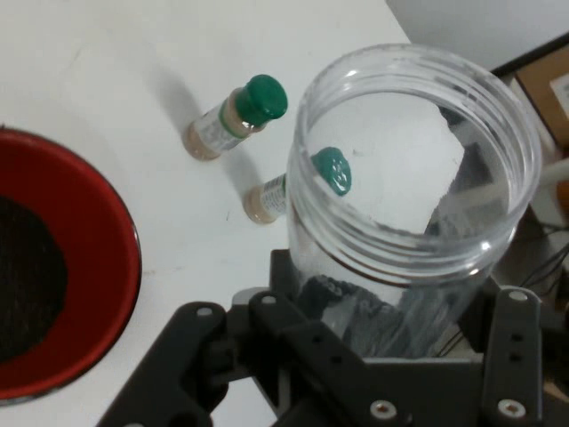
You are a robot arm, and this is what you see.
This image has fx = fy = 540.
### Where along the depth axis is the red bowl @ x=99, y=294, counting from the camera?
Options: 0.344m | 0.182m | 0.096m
0.344m

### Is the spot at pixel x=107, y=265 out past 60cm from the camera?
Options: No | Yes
No

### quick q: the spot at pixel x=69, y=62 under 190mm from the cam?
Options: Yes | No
No

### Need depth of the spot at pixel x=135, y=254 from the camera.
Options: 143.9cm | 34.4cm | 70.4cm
34.4cm

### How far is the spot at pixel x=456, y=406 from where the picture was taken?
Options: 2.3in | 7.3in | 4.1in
4.1in

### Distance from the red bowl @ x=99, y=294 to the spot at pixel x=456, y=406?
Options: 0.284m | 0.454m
0.284m

